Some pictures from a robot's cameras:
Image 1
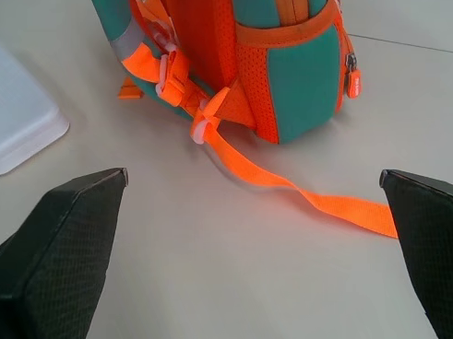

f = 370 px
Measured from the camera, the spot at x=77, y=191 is 75 mm away.
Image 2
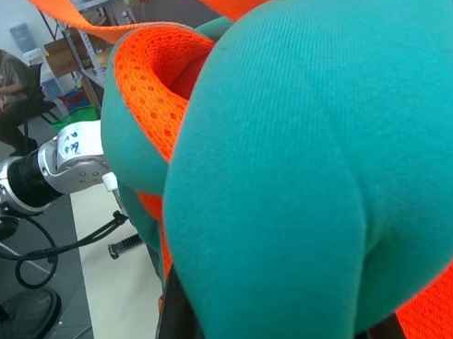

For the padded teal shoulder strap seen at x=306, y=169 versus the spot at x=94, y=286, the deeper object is the spot at x=94, y=286.
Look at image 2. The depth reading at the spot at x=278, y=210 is 54 mm.
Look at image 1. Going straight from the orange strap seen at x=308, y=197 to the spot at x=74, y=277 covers 168 mm.
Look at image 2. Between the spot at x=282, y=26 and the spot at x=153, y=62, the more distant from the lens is the spot at x=153, y=62.
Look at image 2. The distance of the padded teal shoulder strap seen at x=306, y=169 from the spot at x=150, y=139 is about 29 mm.
